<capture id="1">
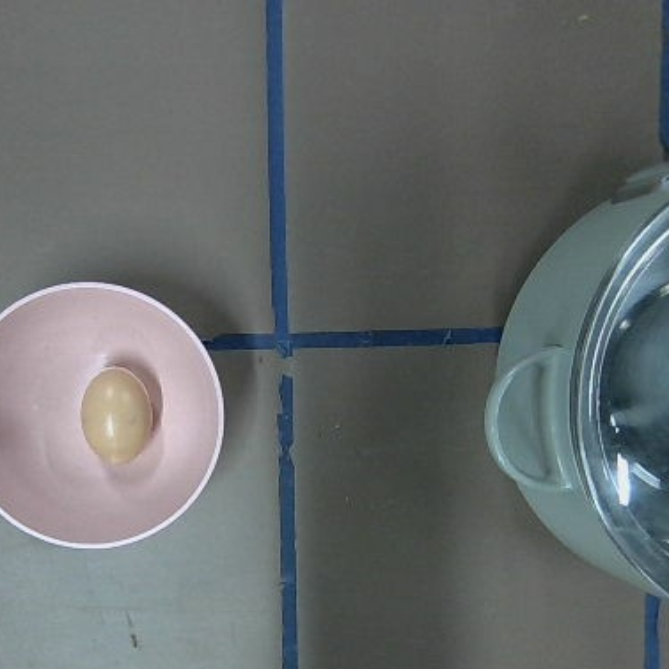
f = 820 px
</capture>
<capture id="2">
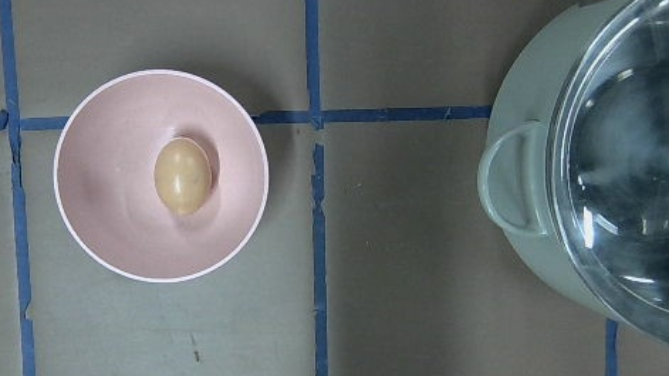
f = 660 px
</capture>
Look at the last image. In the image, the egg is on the left.
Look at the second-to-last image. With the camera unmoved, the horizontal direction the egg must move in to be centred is right.
